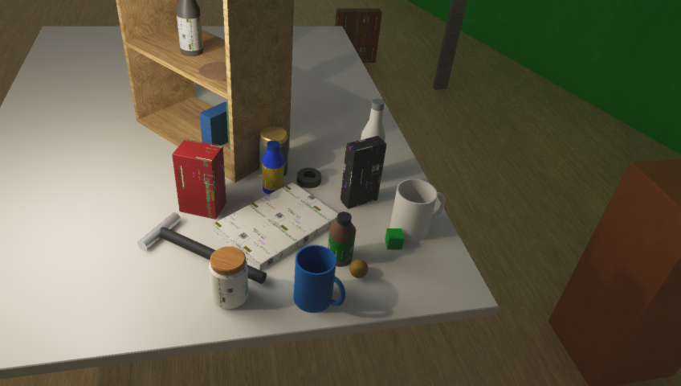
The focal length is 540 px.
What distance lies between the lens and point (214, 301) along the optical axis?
3.450ft

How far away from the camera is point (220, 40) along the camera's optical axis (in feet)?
4.746

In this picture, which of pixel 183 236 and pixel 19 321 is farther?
pixel 183 236

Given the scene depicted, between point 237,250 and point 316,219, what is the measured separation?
271 mm

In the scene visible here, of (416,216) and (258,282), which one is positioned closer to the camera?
(258,282)

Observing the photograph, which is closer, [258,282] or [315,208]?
[258,282]

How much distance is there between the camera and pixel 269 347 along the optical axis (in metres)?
2.098

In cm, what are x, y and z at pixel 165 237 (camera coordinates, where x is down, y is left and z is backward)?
(9.7, 38.0, -116.9)

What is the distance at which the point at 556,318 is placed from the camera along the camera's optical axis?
2253mm

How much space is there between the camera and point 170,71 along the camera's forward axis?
1.551 metres

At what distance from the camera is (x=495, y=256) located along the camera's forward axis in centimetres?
261.5

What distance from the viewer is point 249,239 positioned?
118.5 cm

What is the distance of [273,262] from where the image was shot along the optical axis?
45.72 inches

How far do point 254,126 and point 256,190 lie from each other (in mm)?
160

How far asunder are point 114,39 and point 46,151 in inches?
28.60

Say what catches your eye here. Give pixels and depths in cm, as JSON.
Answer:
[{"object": "book", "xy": [275, 224], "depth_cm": 122.9}, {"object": "box", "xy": [362, 171], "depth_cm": 126.8}, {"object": "mug", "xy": [415, 213], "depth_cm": 119.8}]

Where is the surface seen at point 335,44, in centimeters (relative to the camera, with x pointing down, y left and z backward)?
(-57.7, 2.0, -209.5)

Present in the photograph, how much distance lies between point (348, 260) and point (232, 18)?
56.6 cm
